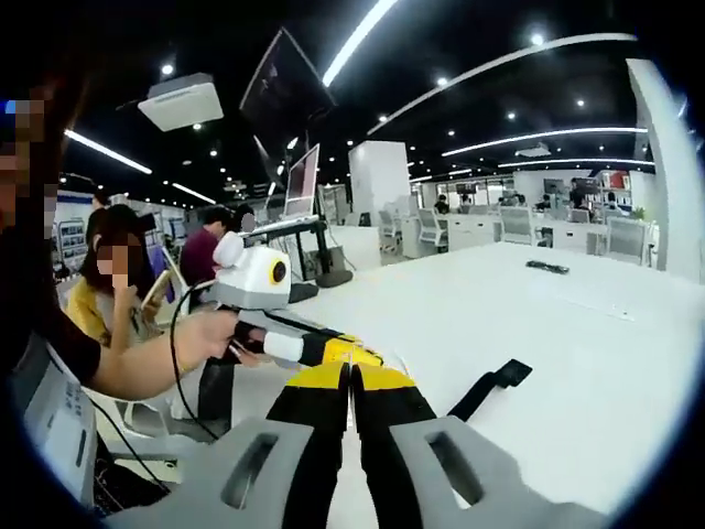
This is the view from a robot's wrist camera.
Prompt: closer to camera: the monitor at pixel column 301, row 182 or the Velcro strap at pixel column 486, row 390?
[A] the Velcro strap
[B] the monitor
Response: A

Prompt: In this picture, how far from the camera is pixel column 277, row 225?
[A] 26.0 inches
[B] 11.7 inches
[C] 17.4 inches
[D] 38.6 inches
Response: A

Prompt: camera to pixel column 348, row 154 distance pls
[A] 113.0 inches
[B] 214.9 inches
Response: B

Prompt: Is pixel column 379, row 281 less than 60 inches out from the lens?
[A] No
[B] Yes
Response: B

Prompt: nearer the camera? pixel column 357, row 439 or pixel column 390, row 398
[A] pixel column 390, row 398
[B] pixel column 357, row 439
Response: A

Prompt: I'd like the distance from the camera to pixel column 313, row 408.
[A] 1.6 inches
[B] 4.7 inches
[C] 0.9 inches
[D] 2.7 inches
Response: D

